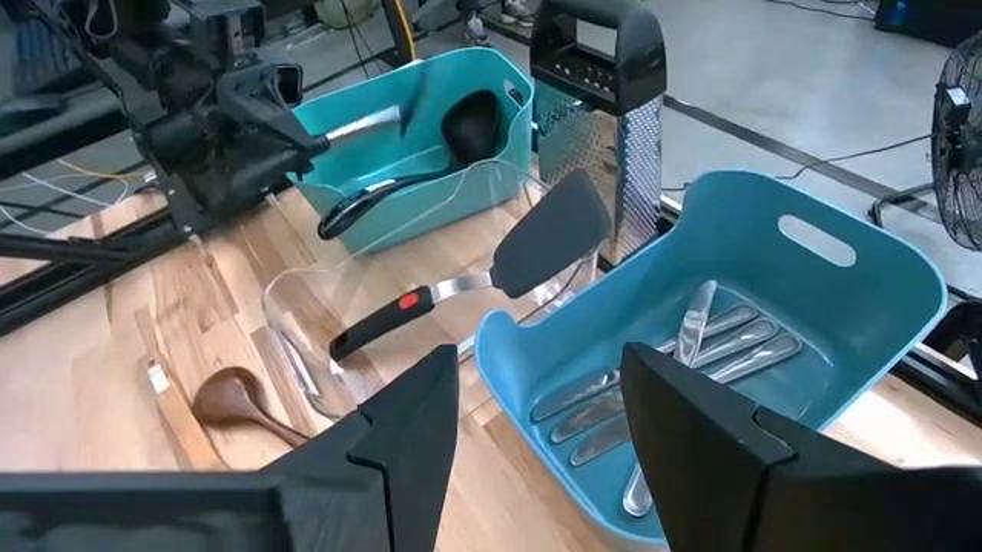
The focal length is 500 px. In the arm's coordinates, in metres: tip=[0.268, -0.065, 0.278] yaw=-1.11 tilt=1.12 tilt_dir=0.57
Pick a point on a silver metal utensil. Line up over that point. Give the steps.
Silver metal utensil: pixel (635, 503)
Going straight down, the gripper lands: below the image
Error right in the image ≈ 0.024 m
Error up in the image ≈ 0.062 m
Image right, in the arm's axes = (cos(yaw), sin(yaw)) = (cos(-1.11), sin(-1.11)) = (0.445, -0.896)
Image up, in the arm's axes = (-sin(yaw), cos(yaw)) = (0.896, 0.445)
Move = error right × image right + error up × image up = 0.024 × (0.445, -0.896) + 0.062 × (0.896, 0.445) = (0.066, 0.006) m
New position = tip + move = (0.268, -0.065) + (0.066, 0.006) = (0.334, -0.059) m
Distance to move = √(0.066² + 0.006²) = 0.066 m
Already lined up (within 0.02 m)? 0.066 ≥ 0.02, so no
